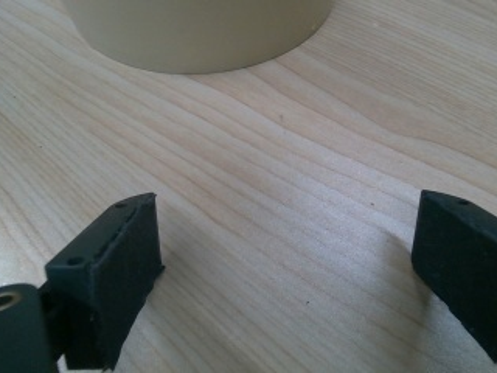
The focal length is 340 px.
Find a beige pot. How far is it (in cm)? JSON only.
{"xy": [184, 36], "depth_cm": 12.6}
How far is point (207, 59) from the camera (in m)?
0.14
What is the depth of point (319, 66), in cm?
14.4
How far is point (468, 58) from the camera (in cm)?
14.6
